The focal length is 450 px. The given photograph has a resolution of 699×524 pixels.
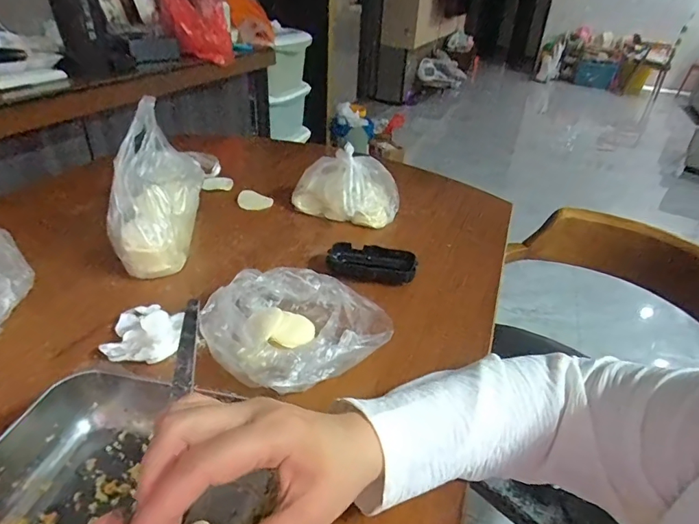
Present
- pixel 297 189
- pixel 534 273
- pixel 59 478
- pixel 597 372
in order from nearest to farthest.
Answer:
pixel 59 478, pixel 597 372, pixel 297 189, pixel 534 273

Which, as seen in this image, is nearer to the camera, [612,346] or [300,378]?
[300,378]

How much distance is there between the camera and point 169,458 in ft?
0.714

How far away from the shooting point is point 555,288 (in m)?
1.982

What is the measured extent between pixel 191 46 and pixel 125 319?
0.963 meters

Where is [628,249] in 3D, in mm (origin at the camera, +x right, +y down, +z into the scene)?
(599, -25, 929)

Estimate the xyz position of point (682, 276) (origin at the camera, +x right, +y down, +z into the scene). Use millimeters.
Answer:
(680, 30, 878)

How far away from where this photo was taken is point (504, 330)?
1.077 m

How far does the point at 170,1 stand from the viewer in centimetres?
109.5

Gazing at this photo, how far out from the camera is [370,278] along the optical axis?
0.561 meters

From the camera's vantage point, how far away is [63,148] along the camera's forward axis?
0.874 metres

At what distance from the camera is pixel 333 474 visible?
244 mm

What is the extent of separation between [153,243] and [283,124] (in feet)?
4.645

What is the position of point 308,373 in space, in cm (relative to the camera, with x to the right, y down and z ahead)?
(-3.5, 9.6, 38.8)

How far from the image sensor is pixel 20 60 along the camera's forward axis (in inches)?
33.88

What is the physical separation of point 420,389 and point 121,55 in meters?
1.071

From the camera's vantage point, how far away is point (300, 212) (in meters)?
0.711

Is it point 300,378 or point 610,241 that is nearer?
point 300,378

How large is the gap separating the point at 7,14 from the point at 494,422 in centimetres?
135.7

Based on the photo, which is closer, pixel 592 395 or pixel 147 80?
pixel 592 395

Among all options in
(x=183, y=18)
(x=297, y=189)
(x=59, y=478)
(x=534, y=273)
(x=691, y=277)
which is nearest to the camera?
(x=59, y=478)

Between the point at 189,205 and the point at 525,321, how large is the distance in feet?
5.773

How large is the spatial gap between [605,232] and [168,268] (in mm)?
872
